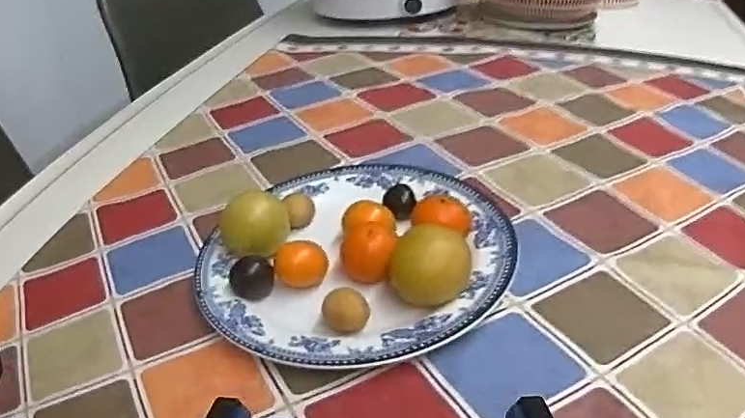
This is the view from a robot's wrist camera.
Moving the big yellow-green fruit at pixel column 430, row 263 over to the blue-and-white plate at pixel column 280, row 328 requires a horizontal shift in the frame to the left.
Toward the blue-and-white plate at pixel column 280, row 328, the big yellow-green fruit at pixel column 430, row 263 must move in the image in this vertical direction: down.
